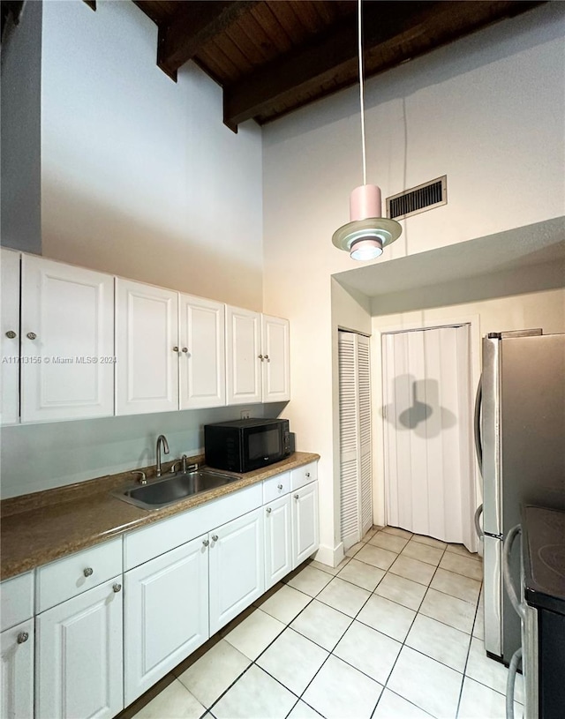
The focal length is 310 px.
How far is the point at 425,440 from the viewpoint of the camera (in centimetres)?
289

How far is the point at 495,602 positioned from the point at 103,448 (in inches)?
89.8

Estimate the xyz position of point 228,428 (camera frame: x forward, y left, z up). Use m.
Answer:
(2.14, 0.37, -0.47)

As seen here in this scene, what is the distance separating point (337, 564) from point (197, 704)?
1.35 metres

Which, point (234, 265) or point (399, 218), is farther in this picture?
point (234, 265)

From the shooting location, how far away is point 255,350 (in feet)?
7.72

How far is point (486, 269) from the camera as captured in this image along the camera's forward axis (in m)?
2.48

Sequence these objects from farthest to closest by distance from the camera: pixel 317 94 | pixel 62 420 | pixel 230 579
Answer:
pixel 317 94
pixel 230 579
pixel 62 420

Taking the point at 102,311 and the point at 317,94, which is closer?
the point at 102,311

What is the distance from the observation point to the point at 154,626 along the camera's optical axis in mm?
1388

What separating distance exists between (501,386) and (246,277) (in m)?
2.08

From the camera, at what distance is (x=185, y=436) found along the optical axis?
2238 millimetres

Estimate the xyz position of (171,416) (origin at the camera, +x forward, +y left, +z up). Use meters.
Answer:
(2.15, 0.77, -0.40)

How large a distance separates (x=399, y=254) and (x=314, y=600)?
2.43 metres

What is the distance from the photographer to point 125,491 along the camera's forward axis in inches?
69.4

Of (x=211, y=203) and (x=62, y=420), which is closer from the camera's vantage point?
(x=62, y=420)

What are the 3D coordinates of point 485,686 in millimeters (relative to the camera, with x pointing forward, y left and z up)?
(1467, -962, -1548)

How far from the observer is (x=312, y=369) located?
258 centimetres

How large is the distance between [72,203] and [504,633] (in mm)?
3258

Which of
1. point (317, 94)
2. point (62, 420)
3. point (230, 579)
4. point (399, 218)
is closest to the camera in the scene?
point (62, 420)

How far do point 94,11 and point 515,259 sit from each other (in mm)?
3186

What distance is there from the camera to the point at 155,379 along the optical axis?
1715 mm

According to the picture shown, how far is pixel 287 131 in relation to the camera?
287 centimetres
